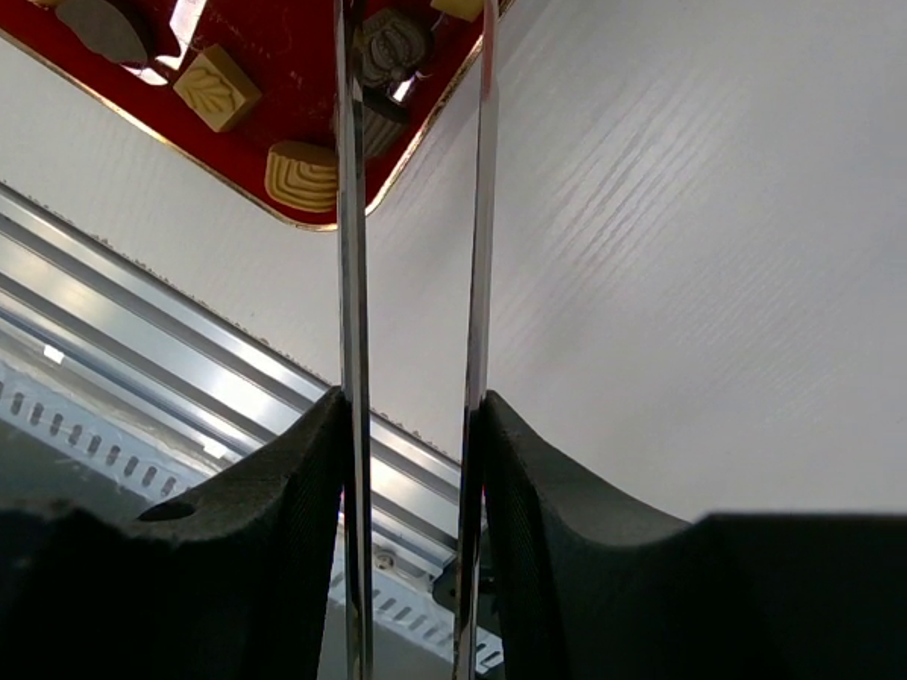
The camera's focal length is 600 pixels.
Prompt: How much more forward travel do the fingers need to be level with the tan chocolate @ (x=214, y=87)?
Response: 0.11 meters.

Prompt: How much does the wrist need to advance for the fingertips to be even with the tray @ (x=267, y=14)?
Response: 0.13 meters.

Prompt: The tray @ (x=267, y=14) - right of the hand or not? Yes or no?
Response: No.

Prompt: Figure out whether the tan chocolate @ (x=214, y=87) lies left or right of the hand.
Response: Left.

